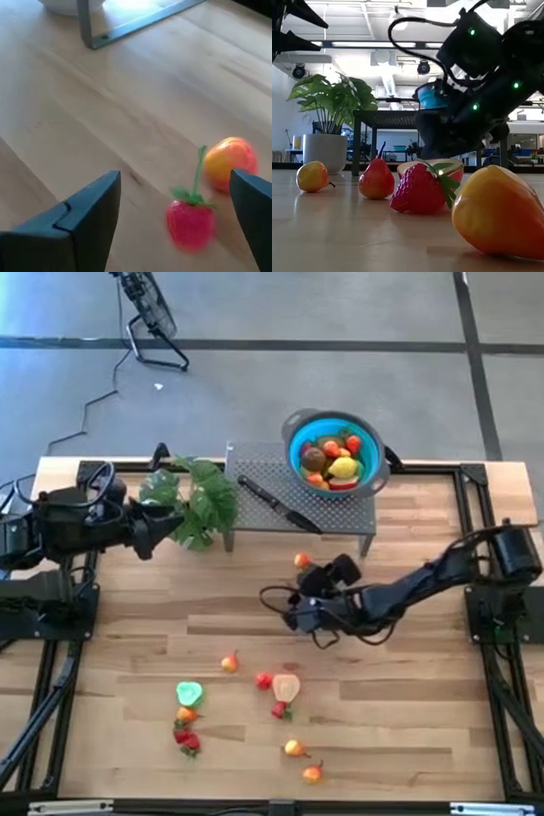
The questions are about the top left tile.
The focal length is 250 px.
how far sideways is the green stalk seen at column 197, row 175 from the tool tip
=> 15 mm right
how far sideways is the shelf leg seen at column 88, row 31 from the tool tip
=> 72 mm left
how far sideways is the small orange fruit seen at column 231, row 161 from the tool tip
=> 30 mm right
Compute the distance along the gripper's forward axis from the finger tips to the green stalk seen at column 197, row 175.
=> 39 mm
Up or down from the gripper's aim in the wrist cam: how far to the shelf leg seen at column 88, row 31?
=> 67 mm up
distance from camera to the small orange fruit seen at column 231, row 161?
=> 133 mm
How far is the shelf leg seen at column 88, row 31 in front of your fingers, counting only the gripper's forward direction?
=> 139 mm
